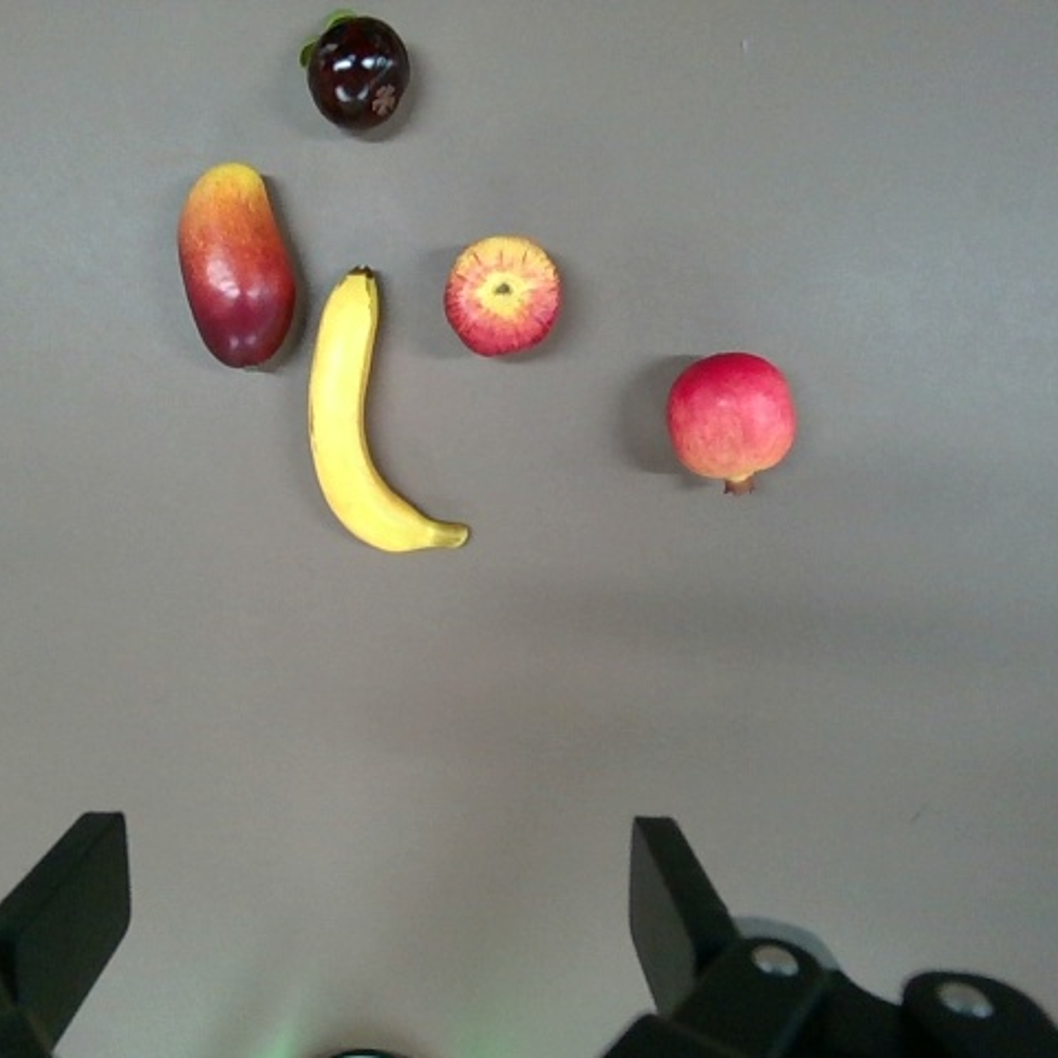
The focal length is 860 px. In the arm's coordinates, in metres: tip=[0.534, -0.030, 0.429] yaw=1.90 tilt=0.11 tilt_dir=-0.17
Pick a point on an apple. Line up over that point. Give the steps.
Apple: at (505, 287)
Spot straight below the gripper: (450, 514)
Gap right in the image ≈ 0.037 m
Gap up in the image ≈ 0.143 m
Image right, in the arm's axes = (cos(yaw), sin(yaw)) = (cos(1.90), sin(1.90)) = (-0.323, 0.946)
Image up, in the arm's axes = (-sin(yaw), cos(yaw)) = (-0.946, -0.323)
Move = gap right × image right + gap up × image up = 0.037 × (-0.323, 0.946) + 0.143 × (-0.946, -0.323) = (-0.147, -0.011) m
New position = tip + move = (0.534, -0.030) + (-0.147, -0.011) = (0.387, -0.041) m
Length of the move = √((-0.147)² + (-0.011)²) = 0.147 m
Already lined up (within 0.02 m)? 0.147 ≥ 0.02, so no
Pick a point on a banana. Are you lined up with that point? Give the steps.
Banana: at (360, 497)
Spot straight below the gripper: (450, 514)
Gap right in the image ≈ -0.056 m
Gap up in the image ≈ 0.018 m
Image right, in the arm's axes = (cos(yaw), sin(yaw)) = (cos(1.90), sin(1.90)) = (-0.323, 0.946)
Image up, in the arm's axes = (-sin(yaw), cos(yaw)) = (-0.946, -0.323)
Move = gap right × image right + gap up × image up = -0.056 × (-0.323, 0.946) + 0.018 × (-0.946, -0.323) = (0.001, -0.059) m
New position = tip + move = (0.534, -0.030) + (0.001, -0.059) = (0.535, -0.089) m
Length of the move = √(0.001² + (-0.059)²) = 0.059 m
Lined up (within 0.02 m)? 0.059 ≥ 0.02, so no
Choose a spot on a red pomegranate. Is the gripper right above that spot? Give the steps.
Red pomegranate: at (730, 417)
Spot straight below the gripper: (450, 514)
Gap right in the image ≈ 0.167 m
Gap up in the image ≈ 0.065 m
Image right, in the arm's axes = (cos(yaw), sin(yaw)) = (cos(1.90), sin(1.90)) = (-0.323, 0.946)
Image up, in the arm's axes = (-sin(yaw), cos(yaw)) = (-0.946, -0.323)
Move = gap right × image right + gap up × image up = 0.167 × (-0.323, 0.946) + 0.065 × (-0.946, -0.323) = (-0.115, 0.137) m
New position = tip + move = (0.534, -0.030) + (-0.115, 0.137) = (0.419, 0.107) m
Length of the move = √((-0.115)² + 0.137²) = 0.179 m
Lined up (within 0.02 m)? 0.179 ≥ 0.02, so no
